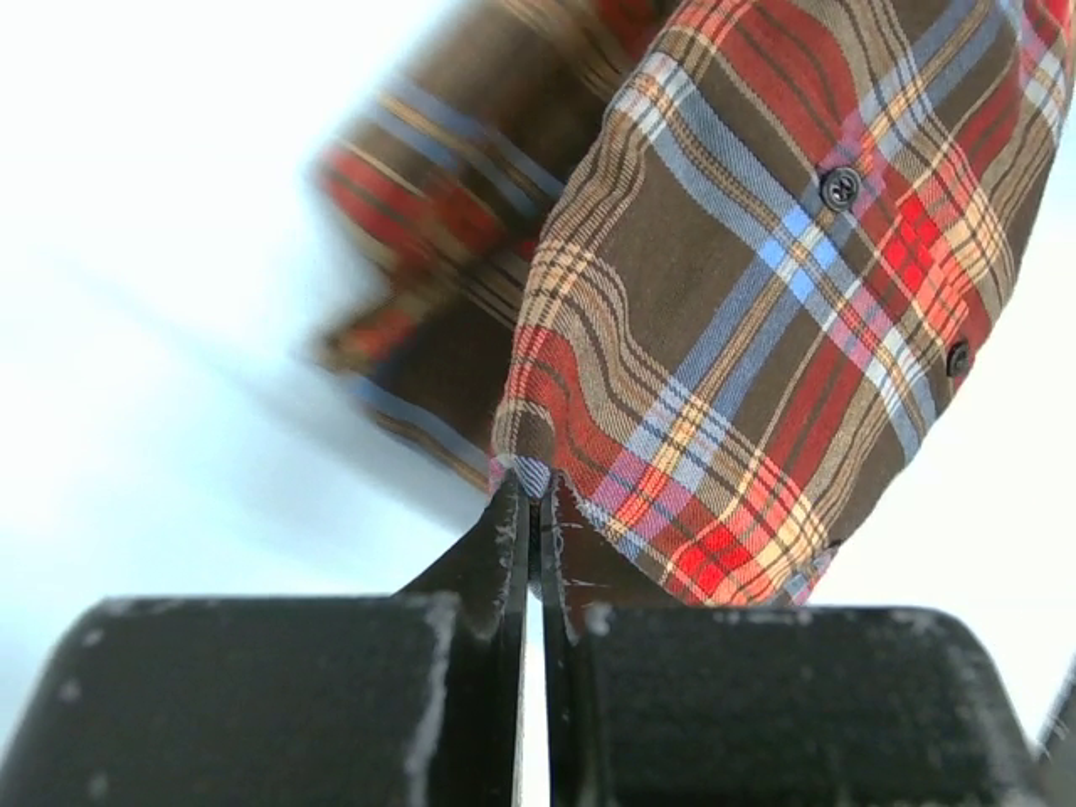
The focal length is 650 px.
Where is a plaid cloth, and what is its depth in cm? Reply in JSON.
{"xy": [596, 177], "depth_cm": 18.8}
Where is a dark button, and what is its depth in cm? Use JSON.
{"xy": [843, 185], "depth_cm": 22.0}
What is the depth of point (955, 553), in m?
0.33
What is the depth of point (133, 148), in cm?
20.8
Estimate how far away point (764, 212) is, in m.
0.21
